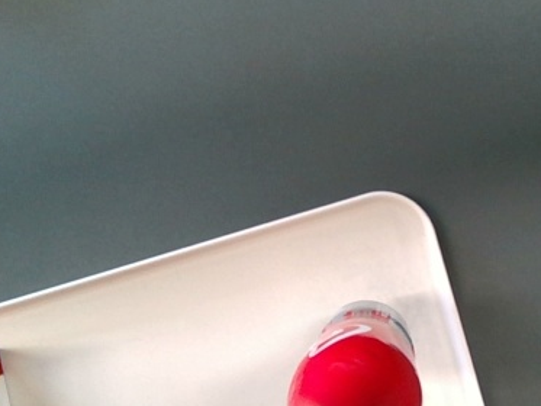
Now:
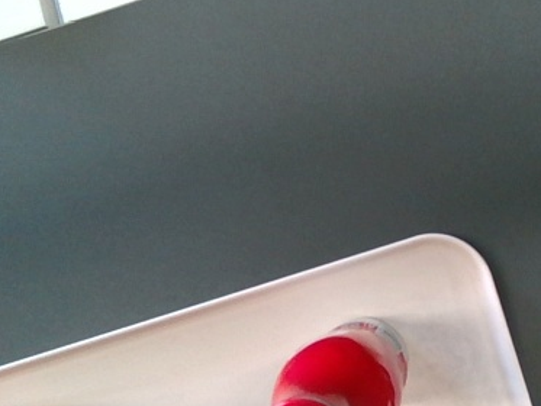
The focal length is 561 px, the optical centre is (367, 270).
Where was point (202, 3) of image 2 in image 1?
out of view
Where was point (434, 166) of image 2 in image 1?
[386, 128]
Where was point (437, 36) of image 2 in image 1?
[391, 7]
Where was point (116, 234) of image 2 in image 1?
[89, 187]
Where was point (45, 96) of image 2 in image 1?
[18, 53]
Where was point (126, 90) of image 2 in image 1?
[97, 50]
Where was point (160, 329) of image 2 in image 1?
[131, 276]
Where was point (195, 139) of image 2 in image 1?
[163, 99]
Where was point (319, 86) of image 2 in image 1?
[281, 51]
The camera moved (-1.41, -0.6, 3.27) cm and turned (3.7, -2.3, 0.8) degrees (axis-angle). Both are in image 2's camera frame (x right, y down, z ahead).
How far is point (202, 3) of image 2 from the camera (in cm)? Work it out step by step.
In image 1: out of view, so can't triangulate
Depth by eye ~ 34.4 cm
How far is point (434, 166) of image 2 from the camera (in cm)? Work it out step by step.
In image 1: (386, 128)
Lens distortion: small
Corrected for the turn = (386, 128) rotated by (-3.7, 2.3, -0.8) degrees = (406, 165)
Shift in x = 406 - 434 = -28 px
Pixels from centre = 406 - 367 = 39 px
Depth = (focal length * move right - pixels from centre * move ahead) / shift = (561 * (-1.41) - 39 * 3.27) / (-28) = (-791.01 - 127.53) / (-28) = -918.54 / (-28) = 32.8 cm
